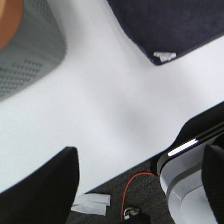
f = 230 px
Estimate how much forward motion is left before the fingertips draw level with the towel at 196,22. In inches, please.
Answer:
About 11.2 inches along the axis.
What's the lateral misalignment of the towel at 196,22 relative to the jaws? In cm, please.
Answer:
Best guess: 9.4 centimetres to the right.
